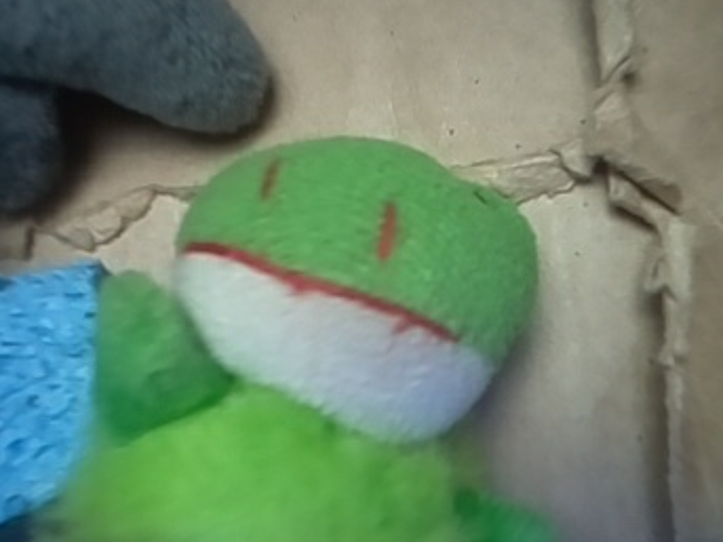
Work out how far the point at (624, 321) is from the camera's viewpoint.

Approximately 89 millimeters

How far off is the point at (114, 28) from whoever took this picture?

Approximately 80 millimeters

Camera-to-point at (108, 106) range?

Approximately 99 millimeters

How far back from the lens is the point at (603, 540)?

Approximately 84 millimeters

How far into the scene is the point at (401, 365), counting from the camera?

Approximately 67 millimeters

The point at (114, 28) is how far from the point at (595, 462)?

Approximately 77 millimeters

How much is the distance from the point at (401, 365) to the point at (715, 378)?

Approximately 43 millimeters

Depth of the point at (595, 462) from the viewer?

Approximately 86 millimeters

